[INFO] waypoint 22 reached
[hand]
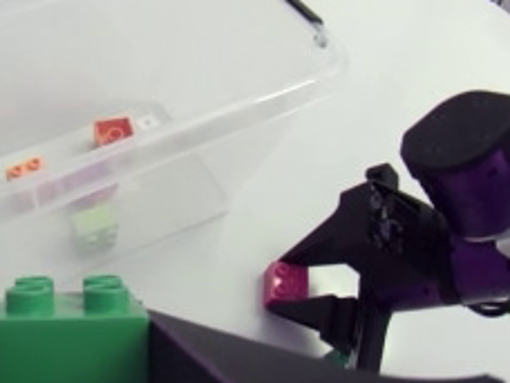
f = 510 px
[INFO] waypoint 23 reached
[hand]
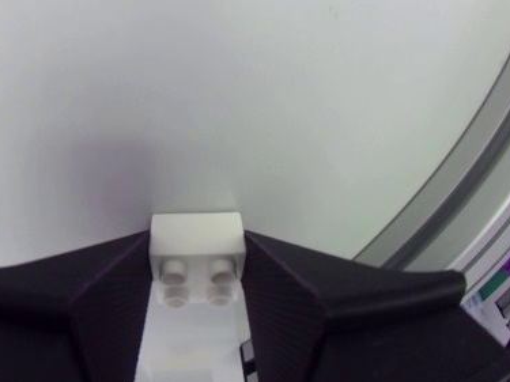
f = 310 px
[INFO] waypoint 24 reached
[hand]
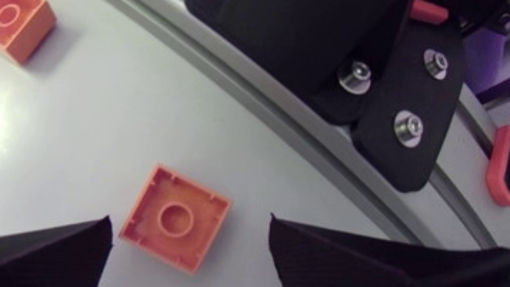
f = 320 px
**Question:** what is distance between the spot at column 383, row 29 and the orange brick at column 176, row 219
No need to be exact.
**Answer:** about 10 centimeters

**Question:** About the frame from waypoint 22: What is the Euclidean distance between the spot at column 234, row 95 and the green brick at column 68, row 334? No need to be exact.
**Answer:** about 33 centimeters

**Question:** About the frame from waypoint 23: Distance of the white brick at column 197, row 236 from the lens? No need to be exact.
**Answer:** about 10 centimeters

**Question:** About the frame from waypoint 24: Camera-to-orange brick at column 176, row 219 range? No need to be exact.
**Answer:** about 12 centimeters

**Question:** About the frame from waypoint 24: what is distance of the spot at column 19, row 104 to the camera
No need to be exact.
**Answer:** about 12 centimeters

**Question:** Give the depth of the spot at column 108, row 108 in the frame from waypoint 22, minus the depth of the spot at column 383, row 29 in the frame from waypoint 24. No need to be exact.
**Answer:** 35 centimeters

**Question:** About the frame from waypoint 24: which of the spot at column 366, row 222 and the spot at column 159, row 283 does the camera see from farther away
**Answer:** the spot at column 366, row 222

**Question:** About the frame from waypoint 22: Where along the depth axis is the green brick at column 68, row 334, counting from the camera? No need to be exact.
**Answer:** about 9 centimeters

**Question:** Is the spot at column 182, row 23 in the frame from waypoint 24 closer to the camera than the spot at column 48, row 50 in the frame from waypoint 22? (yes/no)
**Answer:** yes

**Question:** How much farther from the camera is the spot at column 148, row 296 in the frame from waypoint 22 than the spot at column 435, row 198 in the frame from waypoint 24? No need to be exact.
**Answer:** 25 centimeters

